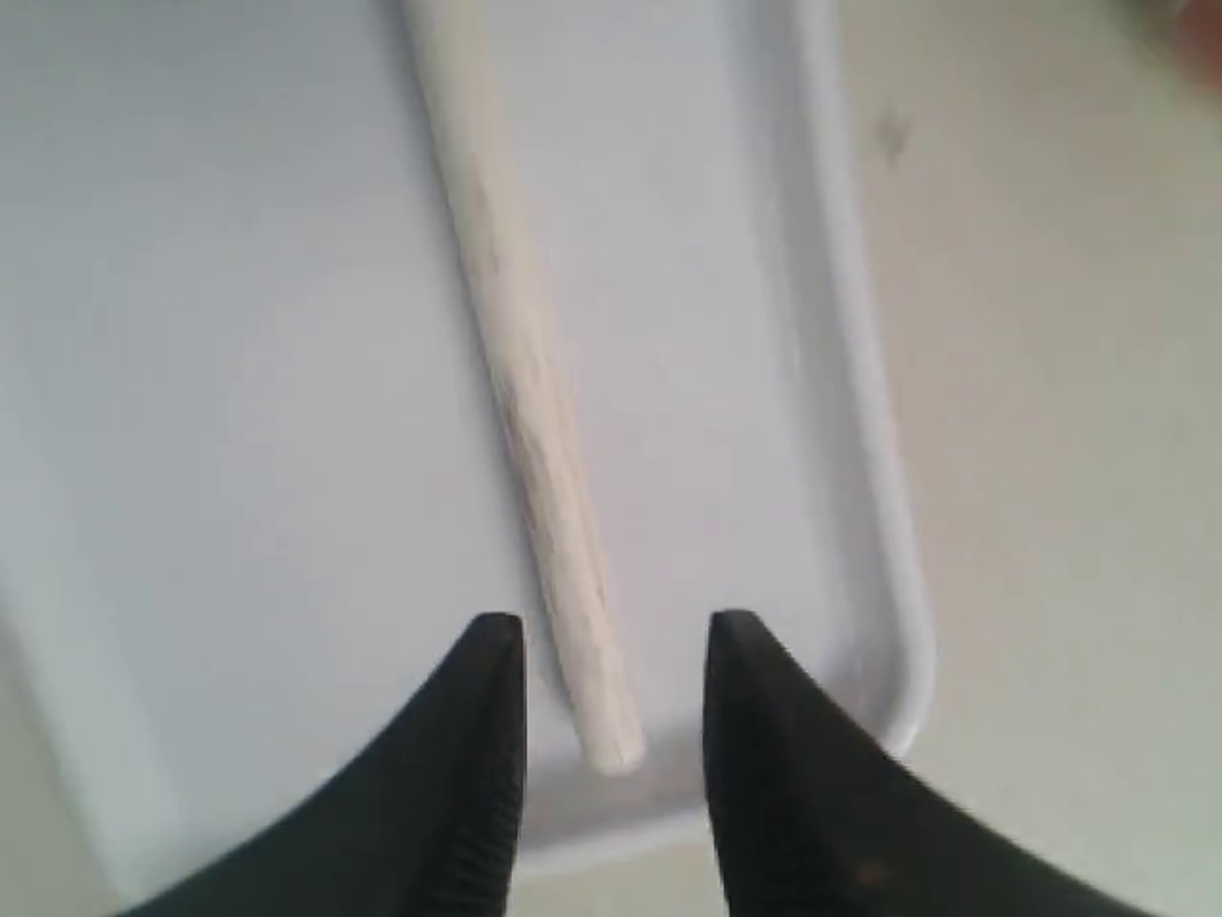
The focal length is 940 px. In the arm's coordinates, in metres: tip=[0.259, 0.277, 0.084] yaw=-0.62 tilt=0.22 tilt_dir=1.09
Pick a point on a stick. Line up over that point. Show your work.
Stick: pixel (526, 383)
Where the gripper would land: (619, 512)
Error right in the image: about -0.021 m
Error up in the image: about 0.029 m
Image right, in the arm's axes = (cos(yaw), sin(yaw)) = (cos(-0.62), sin(-0.62)) = (0.814, -0.581)
Image up, in the arm's axes = (-sin(yaw), cos(yaw)) = (0.581, 0.814)
Move = error right * image right + error up * image up = -0.021 * (0.814, -0.581) + 0.029 * (0.581, 0.814) = (0.000, 0.036) m
Target = tip + move = (0.259, 0.277) + (0.000, 0.036) = (0.259, 0.313) m
Distance to move = sqrt(0.000^2 + 0.036^2) = 0.036 m
Lined up before moving (within 0.02 m)? 0.036 >= 0.02, so no
